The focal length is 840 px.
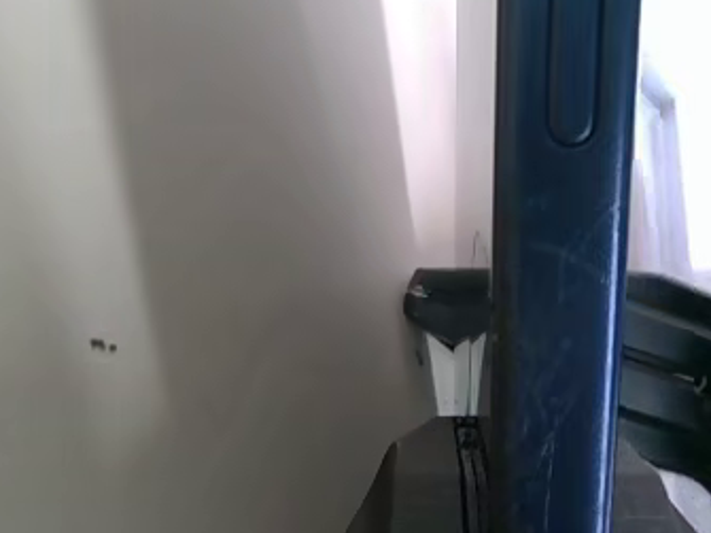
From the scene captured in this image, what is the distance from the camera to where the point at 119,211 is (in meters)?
0.098

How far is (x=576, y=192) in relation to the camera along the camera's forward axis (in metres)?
0.061

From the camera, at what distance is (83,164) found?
0.097 metres

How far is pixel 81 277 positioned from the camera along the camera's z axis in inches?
3.67

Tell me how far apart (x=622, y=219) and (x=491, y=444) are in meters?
0.019

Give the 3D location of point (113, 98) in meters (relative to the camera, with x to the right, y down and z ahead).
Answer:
(-0.028, -0.019, 0.101)

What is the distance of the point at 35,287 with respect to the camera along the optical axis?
0.293 feet

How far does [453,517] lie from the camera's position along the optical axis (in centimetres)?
7.0

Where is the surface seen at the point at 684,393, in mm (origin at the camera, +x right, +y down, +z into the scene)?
(59, 23, 144)

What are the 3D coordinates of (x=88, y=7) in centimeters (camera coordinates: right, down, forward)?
(-3.0, -2.9, 10.1)

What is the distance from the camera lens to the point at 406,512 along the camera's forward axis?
2.79 inches

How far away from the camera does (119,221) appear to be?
9.8 centimetres

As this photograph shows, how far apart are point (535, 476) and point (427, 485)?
17 mm

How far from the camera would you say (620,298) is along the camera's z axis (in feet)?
0.201

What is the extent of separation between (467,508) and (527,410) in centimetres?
1.6
